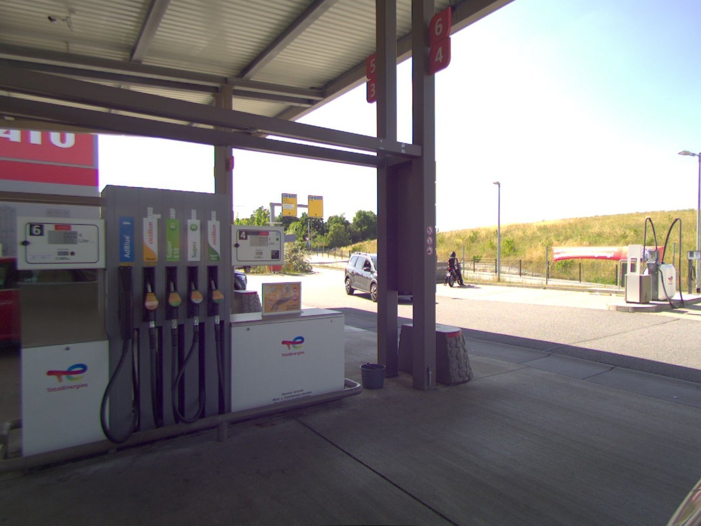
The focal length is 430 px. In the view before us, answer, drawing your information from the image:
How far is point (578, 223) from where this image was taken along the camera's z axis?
51.5 metres

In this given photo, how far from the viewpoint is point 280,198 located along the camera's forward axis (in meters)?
58.7

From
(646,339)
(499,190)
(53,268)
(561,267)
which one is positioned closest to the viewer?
(53,268)

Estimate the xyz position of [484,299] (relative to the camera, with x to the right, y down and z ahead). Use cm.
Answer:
(486, 127, 1549)

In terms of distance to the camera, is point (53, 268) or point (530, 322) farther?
point (530, 322)

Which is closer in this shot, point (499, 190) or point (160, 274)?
point (160, 274)

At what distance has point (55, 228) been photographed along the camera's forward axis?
3.20 metres

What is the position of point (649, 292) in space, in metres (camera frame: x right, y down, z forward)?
(8.66, 0.82, 12.19)

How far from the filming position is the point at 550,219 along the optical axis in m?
56.4

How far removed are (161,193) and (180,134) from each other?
824 millimetres

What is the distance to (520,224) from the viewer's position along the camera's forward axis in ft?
187

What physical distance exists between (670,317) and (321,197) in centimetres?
5360

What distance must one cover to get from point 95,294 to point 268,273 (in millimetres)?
29015

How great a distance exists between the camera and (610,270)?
35.7m

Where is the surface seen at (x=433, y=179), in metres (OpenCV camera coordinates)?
(0.97, -0.92, 4.98)

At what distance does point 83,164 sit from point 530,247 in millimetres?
40863

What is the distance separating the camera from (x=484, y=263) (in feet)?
142

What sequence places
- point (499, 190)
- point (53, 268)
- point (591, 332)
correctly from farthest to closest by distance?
point (499, 190)
point (591, 332)
point (53, 268)

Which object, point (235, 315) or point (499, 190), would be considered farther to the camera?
point (499, 190)

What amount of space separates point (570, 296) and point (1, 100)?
53.9 ft

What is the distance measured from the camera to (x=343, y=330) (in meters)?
9.18

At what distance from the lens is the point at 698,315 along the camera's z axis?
10.8 metres

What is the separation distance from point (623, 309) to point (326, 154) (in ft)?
35.4
